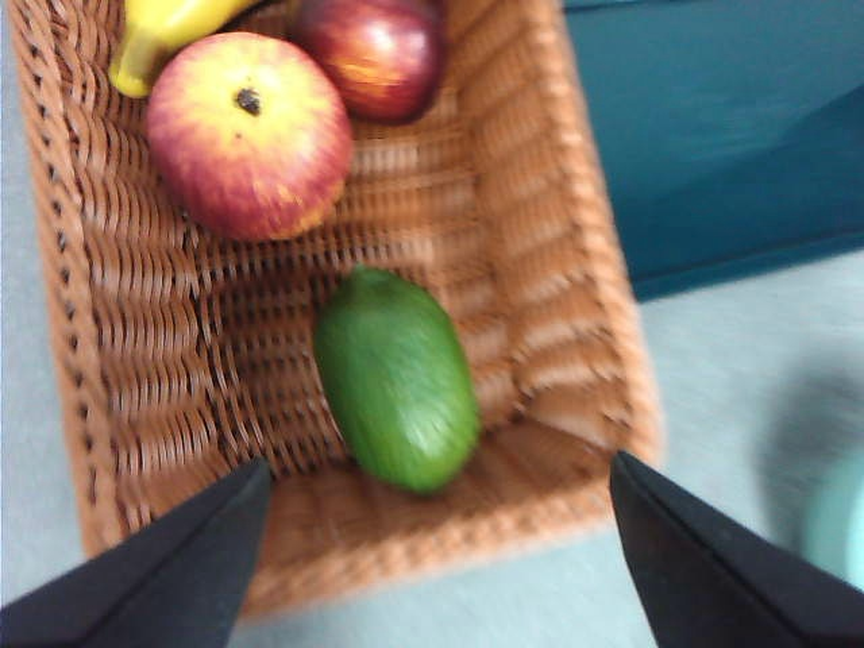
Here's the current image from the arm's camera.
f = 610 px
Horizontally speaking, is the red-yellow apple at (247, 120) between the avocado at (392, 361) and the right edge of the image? No.
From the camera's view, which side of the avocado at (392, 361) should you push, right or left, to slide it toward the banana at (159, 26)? Right.
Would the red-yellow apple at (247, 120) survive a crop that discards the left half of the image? No.
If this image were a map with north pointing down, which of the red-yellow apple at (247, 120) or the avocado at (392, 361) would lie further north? The avocado.
